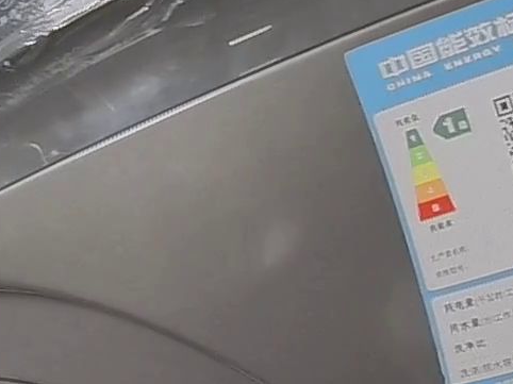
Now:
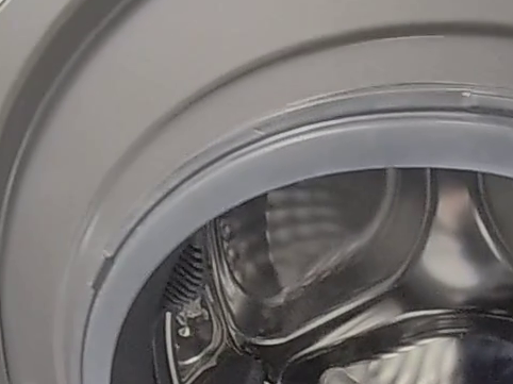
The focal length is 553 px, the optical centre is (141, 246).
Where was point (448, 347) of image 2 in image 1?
out of view
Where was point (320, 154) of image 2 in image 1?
out of view
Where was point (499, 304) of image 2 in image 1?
out of view
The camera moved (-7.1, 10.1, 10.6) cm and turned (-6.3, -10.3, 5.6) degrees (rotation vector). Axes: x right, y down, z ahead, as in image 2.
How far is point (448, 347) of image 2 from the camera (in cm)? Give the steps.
In image 1: out of view, so can't triangulate
Depth ≈ 46.1 cm
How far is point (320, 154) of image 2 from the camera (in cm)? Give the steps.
In image 1: out of view, so can't triangulate
Depth ≈ 16.5 cm
